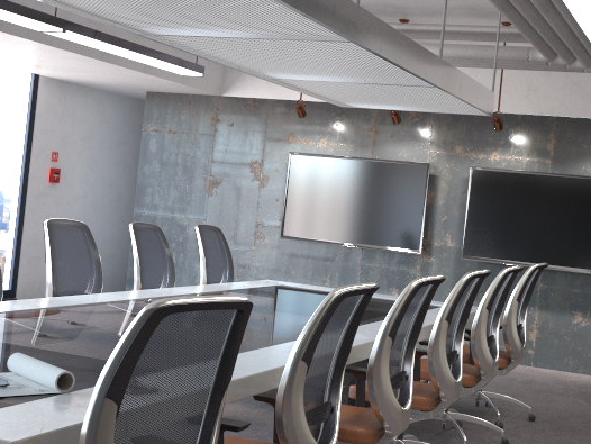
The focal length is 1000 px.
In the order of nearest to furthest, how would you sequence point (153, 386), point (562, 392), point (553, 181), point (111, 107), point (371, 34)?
point (153, 386) < point (371, 34) < point (562, 392) < point (553, 181) < point (111, 107)

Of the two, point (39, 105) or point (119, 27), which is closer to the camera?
point (119, 27)

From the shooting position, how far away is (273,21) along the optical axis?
4.97 metres

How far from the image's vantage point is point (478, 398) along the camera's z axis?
7.26 metres

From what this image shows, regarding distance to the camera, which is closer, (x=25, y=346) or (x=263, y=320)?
(x=25, y=346)

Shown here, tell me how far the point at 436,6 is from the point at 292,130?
2586 millimetres

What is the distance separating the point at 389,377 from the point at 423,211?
6033mm

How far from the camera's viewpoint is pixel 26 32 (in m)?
8.33

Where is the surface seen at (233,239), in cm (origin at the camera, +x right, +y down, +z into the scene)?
(-70, 20, 1134)

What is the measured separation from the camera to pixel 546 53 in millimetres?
7807

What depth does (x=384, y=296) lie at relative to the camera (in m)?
7.88

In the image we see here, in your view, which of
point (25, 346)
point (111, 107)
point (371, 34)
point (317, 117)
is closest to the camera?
point (25, 346)

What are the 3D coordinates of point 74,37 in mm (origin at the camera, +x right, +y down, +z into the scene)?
(-1592, -1335, 7283)

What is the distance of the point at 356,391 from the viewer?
4.92 metres

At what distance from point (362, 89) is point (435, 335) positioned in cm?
273

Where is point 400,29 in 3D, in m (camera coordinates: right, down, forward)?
(0.98, -1.80, 9.22)

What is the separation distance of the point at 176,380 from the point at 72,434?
1.07ft

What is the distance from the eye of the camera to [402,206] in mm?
10407

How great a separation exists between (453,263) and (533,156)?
1.38 m

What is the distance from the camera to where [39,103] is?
11465 mm

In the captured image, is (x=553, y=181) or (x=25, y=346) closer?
(x=25, y=346)

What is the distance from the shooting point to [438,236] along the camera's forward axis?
10.4m

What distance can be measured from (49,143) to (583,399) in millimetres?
6697
